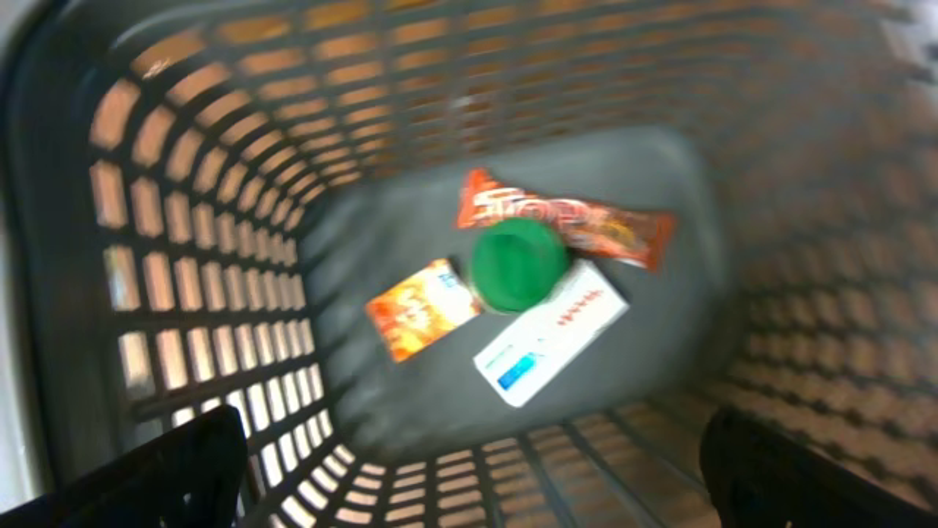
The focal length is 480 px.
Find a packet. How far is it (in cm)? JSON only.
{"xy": [626, 235], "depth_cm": 40.2}
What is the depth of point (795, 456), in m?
0.07
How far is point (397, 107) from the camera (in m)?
0.29
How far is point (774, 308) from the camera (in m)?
0.37
